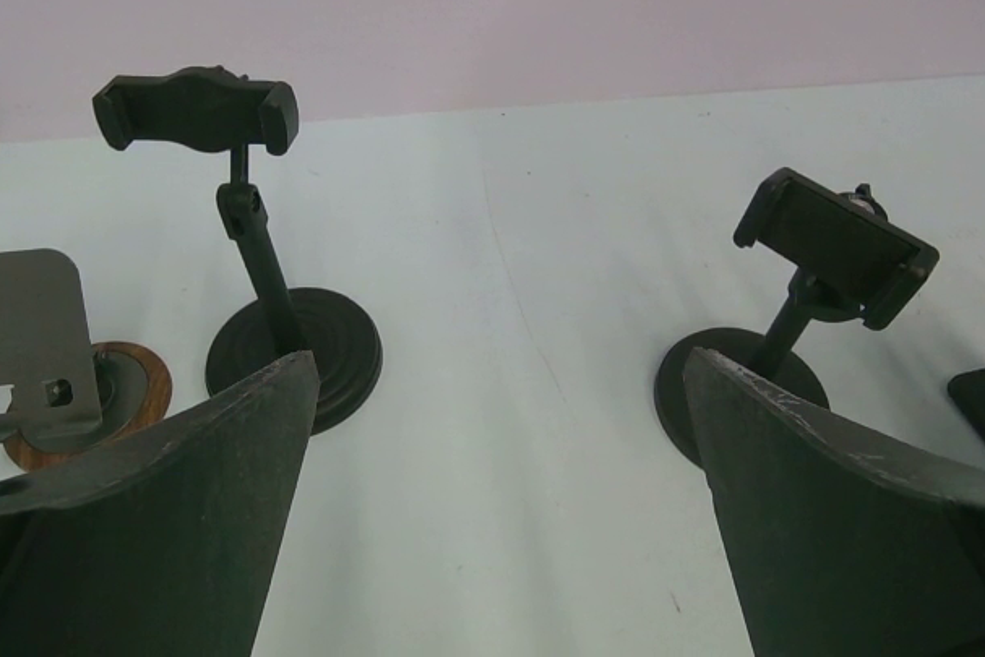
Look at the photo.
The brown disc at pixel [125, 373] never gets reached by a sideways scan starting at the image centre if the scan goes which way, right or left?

right

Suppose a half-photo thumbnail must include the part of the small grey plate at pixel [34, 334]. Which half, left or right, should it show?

left

